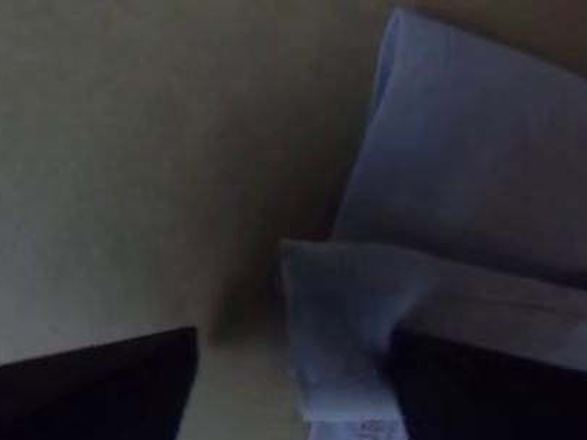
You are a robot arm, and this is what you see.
The point at (346, 94) appears at a camera distance of 140 millimeters.
The actual distance between the point at (168, 15) and the point at (332, 98) is close to 55 millimeters.
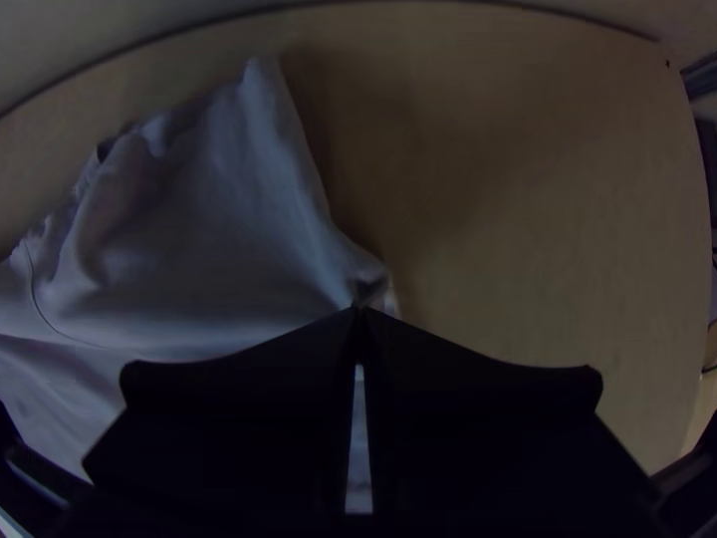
The point at (324, 69) appears at a camera distance of 161 millimeters.
The actual distance between the point at (475, 179) and the point at (270, 244) is close to 109 millimeters.
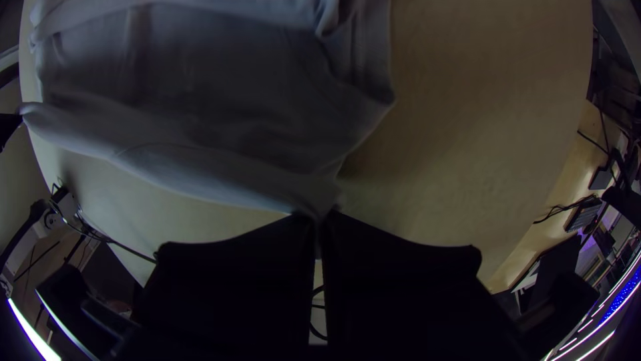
The point at (455, 210) appears at a camera distance of 215 millimeters.
The actual distance between the point at (186, 88) and the point at (491, 8) is close to 247 millimeters.
